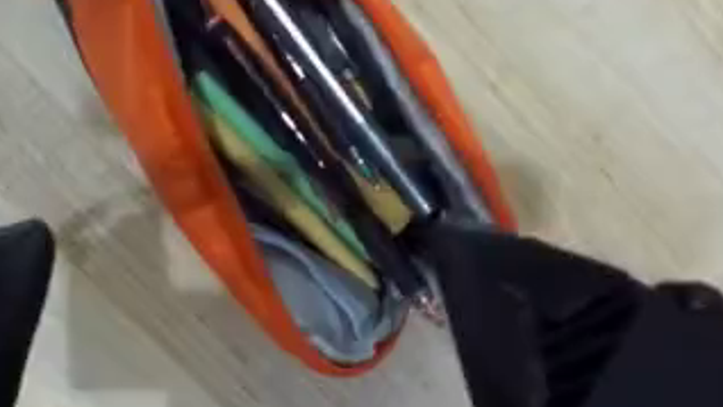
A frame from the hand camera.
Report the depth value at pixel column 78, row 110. Approximately 34.3 centimetres.
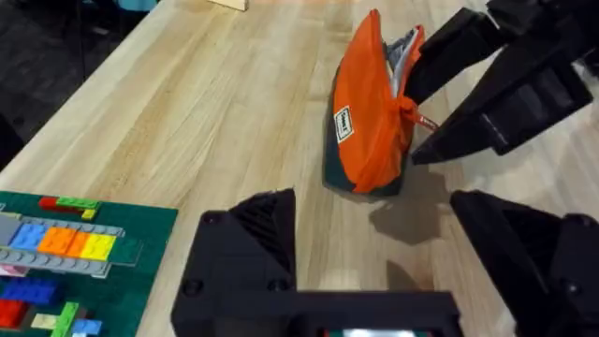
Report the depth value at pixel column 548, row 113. Approximately 19.7 centimetres.
